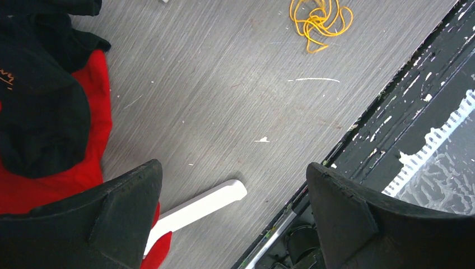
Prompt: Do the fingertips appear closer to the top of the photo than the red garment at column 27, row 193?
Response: yes

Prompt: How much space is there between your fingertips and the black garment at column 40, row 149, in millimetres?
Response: 327

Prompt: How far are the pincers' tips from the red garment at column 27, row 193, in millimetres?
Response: 298

